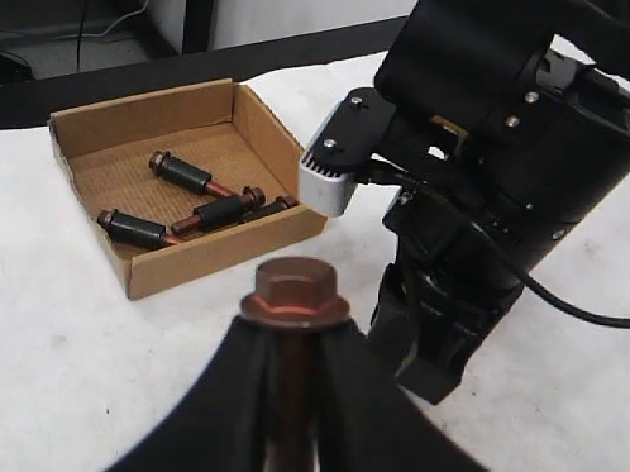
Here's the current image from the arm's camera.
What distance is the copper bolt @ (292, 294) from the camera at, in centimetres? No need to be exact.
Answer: 11 cm
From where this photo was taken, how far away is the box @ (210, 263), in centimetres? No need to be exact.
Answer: 41 cm
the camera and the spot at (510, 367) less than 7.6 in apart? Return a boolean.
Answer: false
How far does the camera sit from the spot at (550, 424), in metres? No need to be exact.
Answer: 0.40 m
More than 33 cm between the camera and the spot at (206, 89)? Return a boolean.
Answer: true
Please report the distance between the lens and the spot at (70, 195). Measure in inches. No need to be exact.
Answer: 17 in
